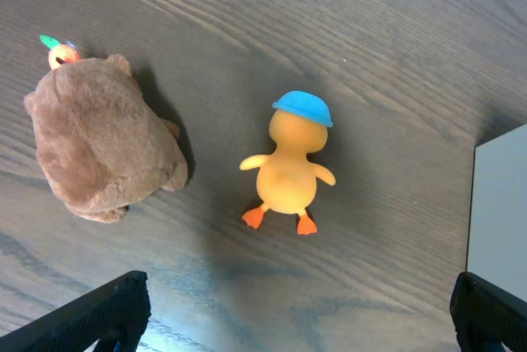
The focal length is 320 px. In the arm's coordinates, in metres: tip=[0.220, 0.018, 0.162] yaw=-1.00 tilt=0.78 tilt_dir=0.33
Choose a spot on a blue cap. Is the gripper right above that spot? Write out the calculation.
Blue cap: at (299, 103)
Going straight down, the gripper lands at: (243, 279)
Error right in the image ≈ 0.032 m
Error up in the image ≈ 0.137 m
Image right, in the arm's axes = (cos(yaw), sin(yaw)) = (cos(-1.00), sin(-1.00)) = (0.540, -0.841)
Image up, in the arm's axes = (-sin(yaw), cos(yaw)) = (0.841, 0.540)
Move = error right × image right + error up × image up = 0.032 × (0.540, -0.841) + 0.137 × (0.841, 0.540) = (0.132, 0.047) m
Target = tip + move = (0.220, 0.018) + (0.132, 0.047) = (0.352, 0.065) m
Distance to move = √(0.132² + 0.047²) = 0.140 m
Lined up (within 0.02 m)? 0.140 ≥ 0.02, so no
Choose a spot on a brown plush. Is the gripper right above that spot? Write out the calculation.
Brown plush: at (110, 156)
Going straight down, the gripper lands at: (243, 279)
Error right in the image ≈ -0.090 m
Error up in the image ≈ 0.071 m
Image right, in the arm's axes = (cos(yaw), sin(yaw)) = (cos(-1.00), sin(-1.00)) = (0.540, -0.841)
Image up, in the arm's axes = (-sin(yaw), cos(yaw)) = (0.841, 0.540)
Move = error right × image right + error up × image up = -0.090 × (0.540, -0.841) + 0.071 × (0.841, 0.540) = (0.011, 0.114) m
Target = tip + move = (0.220, 0.018) + (0.011, 0.114) = (0.231, 0.132) m
Distance to move = √(0.011² + 0.114²) = 0.115 m
Lined up (within 0.02 m)? 0.115 ≥ 0.02, so no
